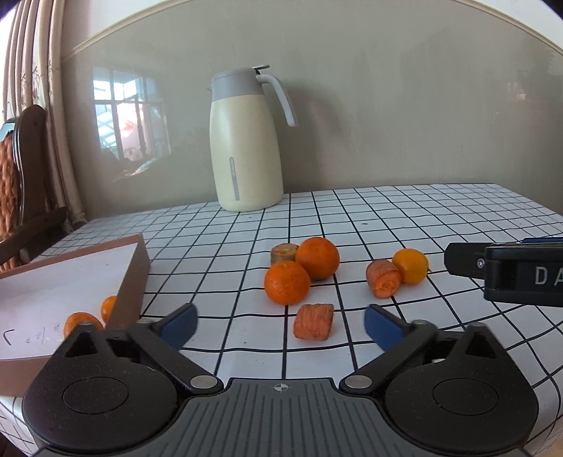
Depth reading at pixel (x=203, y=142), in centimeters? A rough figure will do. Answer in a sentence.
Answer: The depth is 57 cm.
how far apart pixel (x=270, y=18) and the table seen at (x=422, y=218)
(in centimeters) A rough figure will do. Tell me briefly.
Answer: Approximately 54 cm.
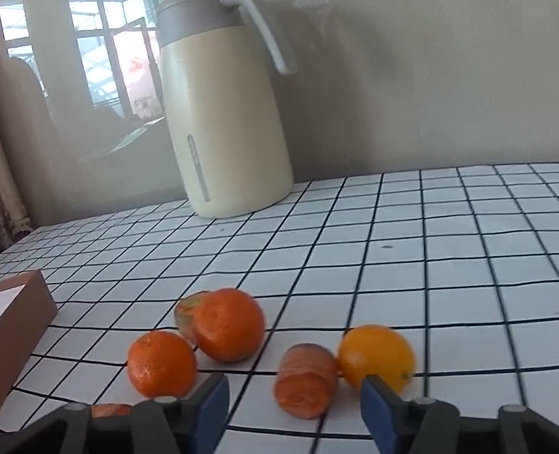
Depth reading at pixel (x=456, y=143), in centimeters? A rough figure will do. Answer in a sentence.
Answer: The depth is 50 cm.
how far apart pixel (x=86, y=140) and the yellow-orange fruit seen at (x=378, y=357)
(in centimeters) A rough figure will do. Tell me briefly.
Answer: Approximately 67 cm.
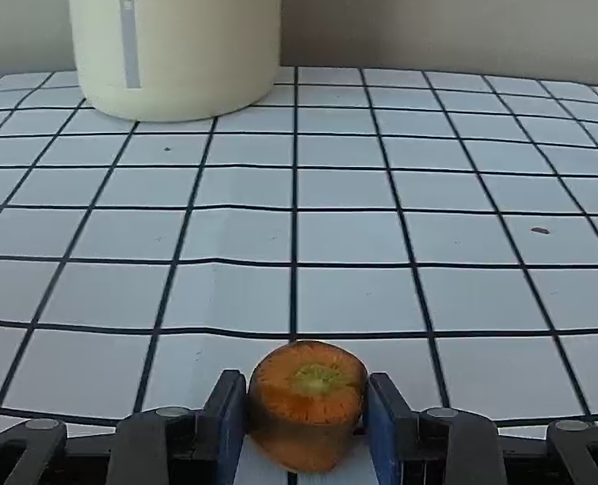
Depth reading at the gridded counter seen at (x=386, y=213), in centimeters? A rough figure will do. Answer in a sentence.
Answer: The depth is 26 cm.
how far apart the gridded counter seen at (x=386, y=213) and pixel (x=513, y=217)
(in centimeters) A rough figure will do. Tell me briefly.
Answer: Approximately 6 cm.
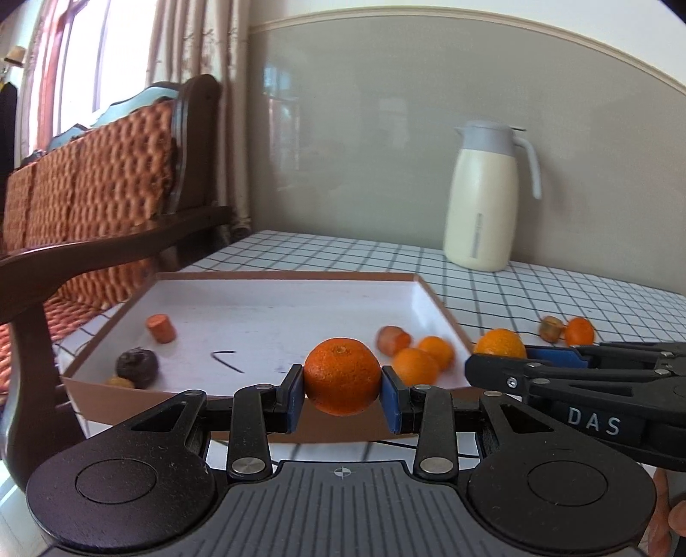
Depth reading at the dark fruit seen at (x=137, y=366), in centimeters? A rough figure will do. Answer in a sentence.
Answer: The depth is 23 cm.
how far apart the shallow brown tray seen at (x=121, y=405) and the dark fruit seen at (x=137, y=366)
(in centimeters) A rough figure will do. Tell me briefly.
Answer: Approximately 5 cm.
